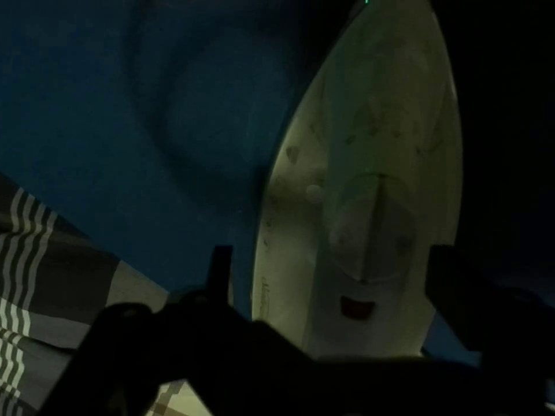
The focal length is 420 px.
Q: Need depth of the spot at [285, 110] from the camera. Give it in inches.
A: Around 9.5 inches
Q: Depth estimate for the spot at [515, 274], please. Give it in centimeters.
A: Around 26.1 centimeters
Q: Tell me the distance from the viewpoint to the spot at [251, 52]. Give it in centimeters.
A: Around 23.4 centimeters
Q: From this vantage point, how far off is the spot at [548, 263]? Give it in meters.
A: Around 0.255 meters
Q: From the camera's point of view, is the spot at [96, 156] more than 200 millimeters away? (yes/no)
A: Yes
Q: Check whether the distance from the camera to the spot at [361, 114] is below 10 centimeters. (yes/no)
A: No
